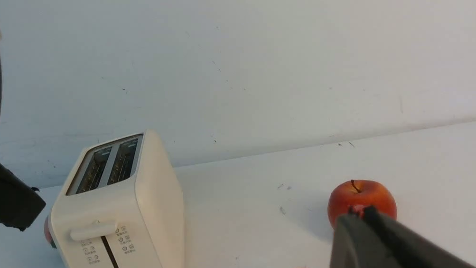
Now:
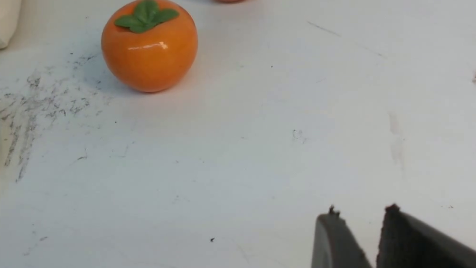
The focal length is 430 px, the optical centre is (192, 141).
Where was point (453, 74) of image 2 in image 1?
out of view
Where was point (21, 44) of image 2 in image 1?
out of view
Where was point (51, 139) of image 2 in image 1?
out of view
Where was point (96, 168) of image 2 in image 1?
out of view
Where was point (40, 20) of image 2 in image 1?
[198, 259]
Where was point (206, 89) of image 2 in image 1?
out of view
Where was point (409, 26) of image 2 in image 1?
out of view
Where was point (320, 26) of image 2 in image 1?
out of view
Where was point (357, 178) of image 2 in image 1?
out of view
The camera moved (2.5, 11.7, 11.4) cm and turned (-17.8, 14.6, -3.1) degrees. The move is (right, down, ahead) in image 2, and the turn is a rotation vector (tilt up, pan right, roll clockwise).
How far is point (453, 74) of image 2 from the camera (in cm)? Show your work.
In image 1: out of view, so can't triangulate
Depth by eye ≈ 34.7 cm
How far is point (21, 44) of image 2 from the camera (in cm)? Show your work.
In image 1: out of view, so can't triangulate
Depth by eye ≈ 48.4 cm
